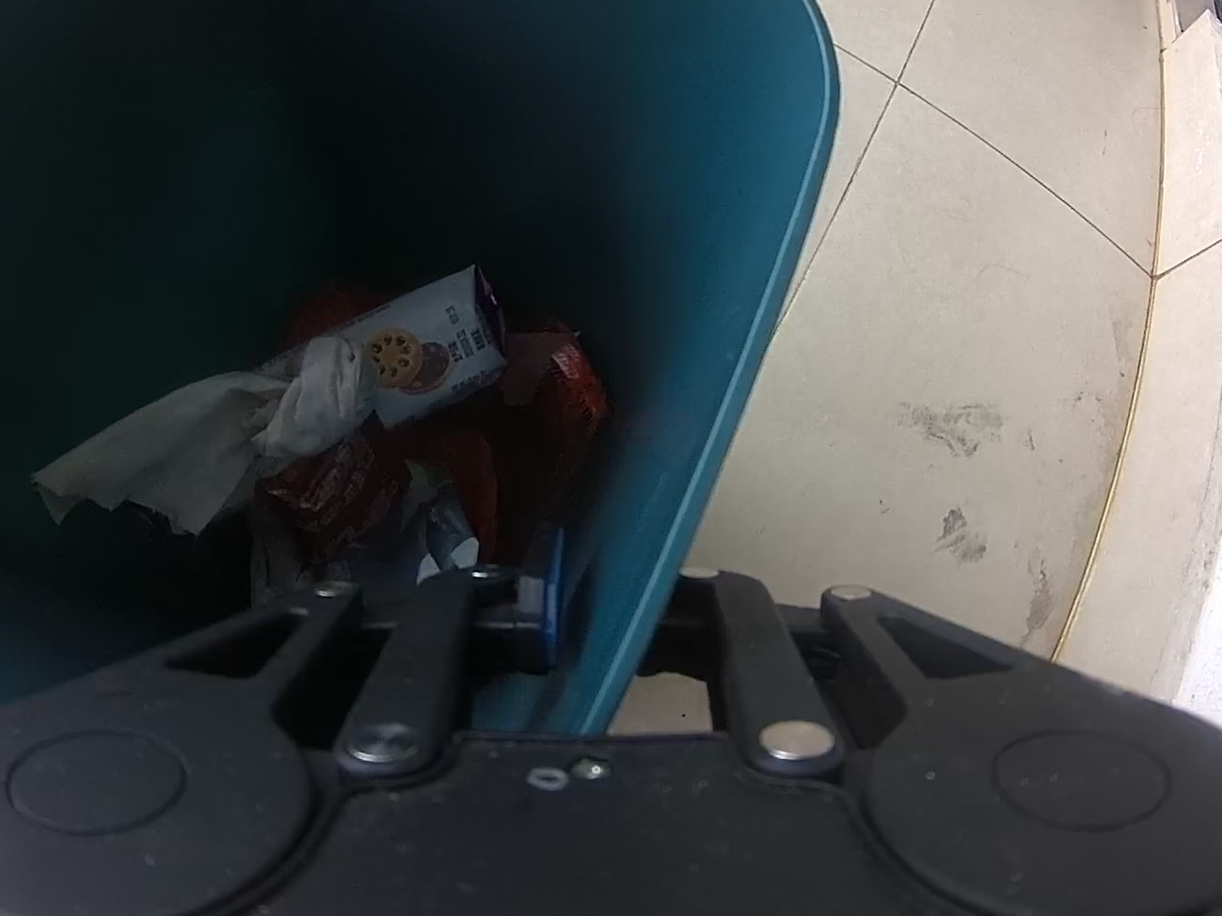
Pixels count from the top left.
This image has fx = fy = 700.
### if the fingers only open to 2 cm, is the biscuit box at x=432, y=344 narrow enough for them?
1) Yes
2) No
2

### With the teal trash bin at x=260, y=55 as the fixed target, is the biscuit box at x=432, y=344 moved down or up in the image?
1) down
2) up
2

### what sideways direction should the teal trash bin at x=260, y=55 move in to be centred in the image horizontally?
1) right
2) left
1

